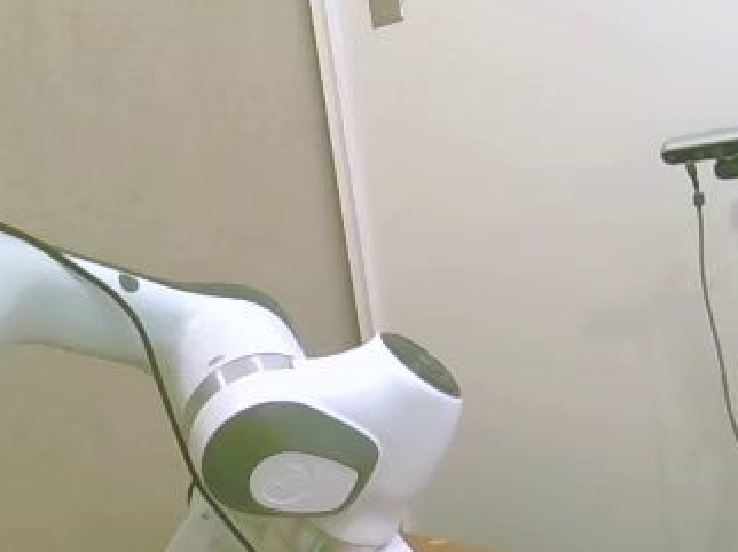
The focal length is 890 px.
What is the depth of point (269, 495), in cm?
54.3
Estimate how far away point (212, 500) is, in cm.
66.6
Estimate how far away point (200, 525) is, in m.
0.668
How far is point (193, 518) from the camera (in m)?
0.669
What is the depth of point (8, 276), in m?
0.465
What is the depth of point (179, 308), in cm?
59.5
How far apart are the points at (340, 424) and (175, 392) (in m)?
0.120
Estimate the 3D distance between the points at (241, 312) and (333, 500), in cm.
14.4
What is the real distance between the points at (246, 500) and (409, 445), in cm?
11.2
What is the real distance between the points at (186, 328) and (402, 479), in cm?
17.5
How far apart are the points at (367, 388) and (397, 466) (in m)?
0.060
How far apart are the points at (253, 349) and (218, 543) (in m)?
0.180
